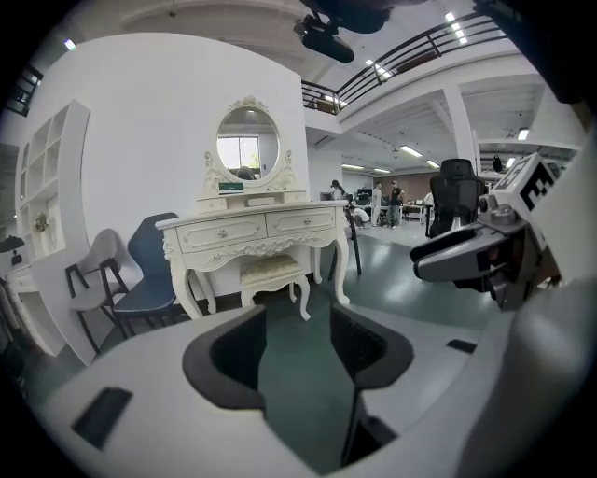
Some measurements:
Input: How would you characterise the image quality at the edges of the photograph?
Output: The edges are darkened and strongly distorted by the wide-angle lens.
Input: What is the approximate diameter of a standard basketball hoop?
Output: About 46 centimetres (18 inches)
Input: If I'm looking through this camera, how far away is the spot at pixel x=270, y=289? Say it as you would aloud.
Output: Two feet.
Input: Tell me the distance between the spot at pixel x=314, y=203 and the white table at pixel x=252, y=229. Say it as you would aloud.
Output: One foot.
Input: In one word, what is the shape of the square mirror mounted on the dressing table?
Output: Oval
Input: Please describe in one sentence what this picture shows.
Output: A fisheye view from a gripper shows an ornate white dressing table with a mirror and a stool in a large indoor space, with chairs to the left and people in the background.
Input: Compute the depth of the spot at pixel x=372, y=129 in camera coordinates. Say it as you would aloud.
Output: Eight feet.
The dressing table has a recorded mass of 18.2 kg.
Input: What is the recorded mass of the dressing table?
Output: 18.2 kg
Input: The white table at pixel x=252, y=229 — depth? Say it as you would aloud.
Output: Two feet.
